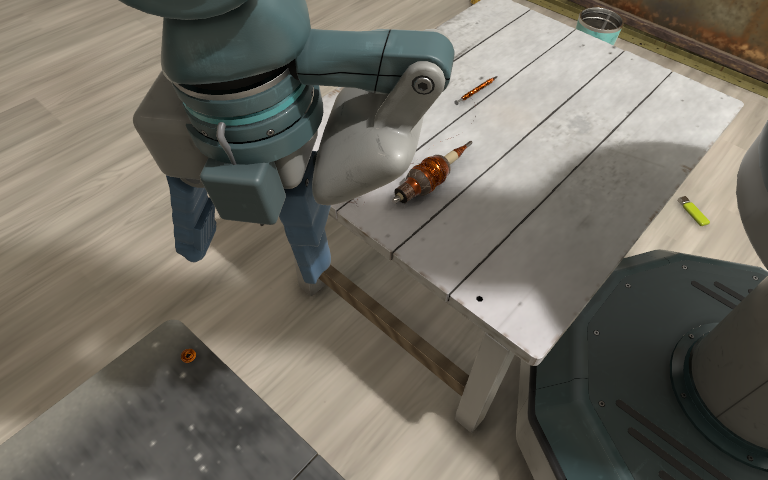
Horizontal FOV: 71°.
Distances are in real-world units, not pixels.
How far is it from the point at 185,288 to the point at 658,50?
1403mm

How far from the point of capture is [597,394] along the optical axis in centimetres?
68.4

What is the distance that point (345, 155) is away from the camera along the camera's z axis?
258 mm

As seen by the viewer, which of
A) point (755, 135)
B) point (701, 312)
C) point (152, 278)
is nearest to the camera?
point (701, 312)

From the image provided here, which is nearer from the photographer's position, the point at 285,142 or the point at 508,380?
the point at 285,142

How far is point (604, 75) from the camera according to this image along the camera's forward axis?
870mm

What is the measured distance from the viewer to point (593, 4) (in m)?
1.60

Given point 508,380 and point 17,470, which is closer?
point 17,470

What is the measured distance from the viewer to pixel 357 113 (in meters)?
0.26

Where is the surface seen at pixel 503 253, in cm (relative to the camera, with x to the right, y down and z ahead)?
(14.2, 1.6, 64.2)

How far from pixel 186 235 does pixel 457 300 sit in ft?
1.06

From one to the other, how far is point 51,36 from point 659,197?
158.1 centimetres

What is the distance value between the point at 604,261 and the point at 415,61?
49.1cm

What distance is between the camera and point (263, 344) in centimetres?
93.3

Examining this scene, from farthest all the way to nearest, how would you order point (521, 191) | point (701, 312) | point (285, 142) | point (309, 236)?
1. point (701, 312)
2. point (521, 191)
3. point (309, 236)
4. point (285, 142)

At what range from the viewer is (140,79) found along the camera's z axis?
4.540 ft

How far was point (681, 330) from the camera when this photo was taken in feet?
2.44

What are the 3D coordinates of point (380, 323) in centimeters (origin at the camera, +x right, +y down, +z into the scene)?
(-0.6, 13.3, 86.2)

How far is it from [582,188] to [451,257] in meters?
0.22

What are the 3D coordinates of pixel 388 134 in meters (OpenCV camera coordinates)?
(0.002, -0.048, 0.248)

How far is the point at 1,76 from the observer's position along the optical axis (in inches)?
54.15

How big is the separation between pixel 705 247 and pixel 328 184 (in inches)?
42.11

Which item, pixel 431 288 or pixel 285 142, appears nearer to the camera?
pixel 285 142
